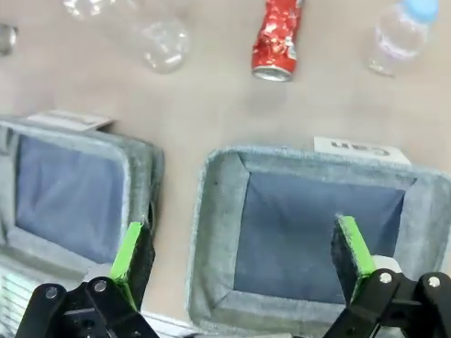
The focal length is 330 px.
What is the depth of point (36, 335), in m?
0.067
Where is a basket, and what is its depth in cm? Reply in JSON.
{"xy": [215, 227], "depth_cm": 40.9}
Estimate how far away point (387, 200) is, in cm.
38.5
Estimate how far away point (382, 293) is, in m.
0.086
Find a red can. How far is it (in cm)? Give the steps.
Position in the image: (276, 30)
Edges: (260, 27), (297, 31)
Apparent span = sqrt((297 - 260)^2 + (31 - 27)^2) = 37 px
Physical span ≈ 4.6 cm
Distance = focal length * physical span / apparent span = 330 * 4.6 / 37 = 41.0 cm
